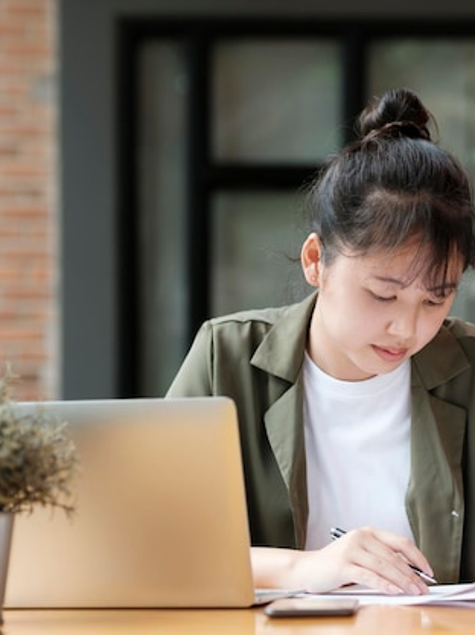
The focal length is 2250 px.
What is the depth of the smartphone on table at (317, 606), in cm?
224.0
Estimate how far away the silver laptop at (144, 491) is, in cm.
231.4
